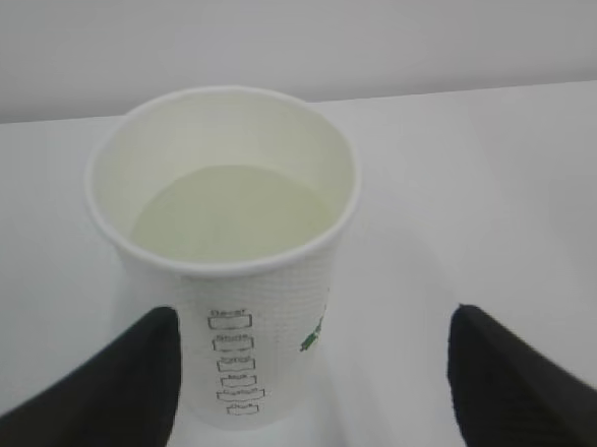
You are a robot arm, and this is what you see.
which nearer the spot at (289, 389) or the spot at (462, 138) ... the spot at (289, 389)
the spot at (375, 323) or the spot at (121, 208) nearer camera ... the spot at (121, 208)
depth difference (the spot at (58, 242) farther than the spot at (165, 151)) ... 11cm
